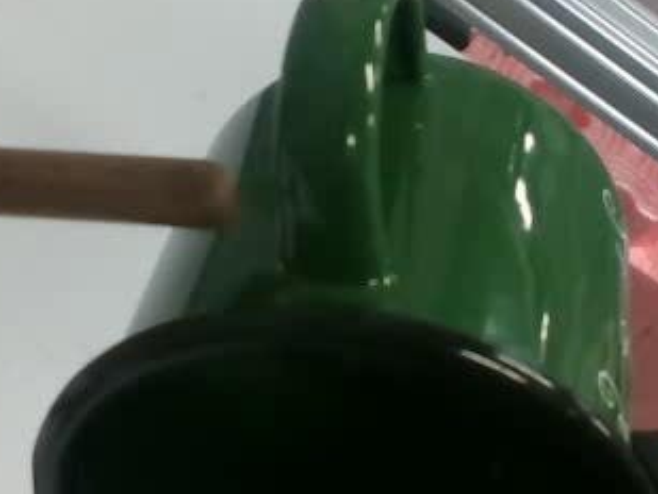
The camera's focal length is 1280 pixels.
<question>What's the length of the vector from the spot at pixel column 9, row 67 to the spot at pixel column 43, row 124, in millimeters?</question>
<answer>32</answer>
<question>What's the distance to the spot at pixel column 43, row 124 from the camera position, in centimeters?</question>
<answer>56.2</answer>
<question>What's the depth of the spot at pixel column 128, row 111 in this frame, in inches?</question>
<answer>23.0</answer>
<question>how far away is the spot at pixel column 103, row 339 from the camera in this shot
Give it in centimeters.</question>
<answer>51.5</answer>
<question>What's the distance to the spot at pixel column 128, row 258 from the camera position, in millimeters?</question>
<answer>541</answer>
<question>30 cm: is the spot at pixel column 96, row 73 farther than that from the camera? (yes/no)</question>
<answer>Yes</answer>
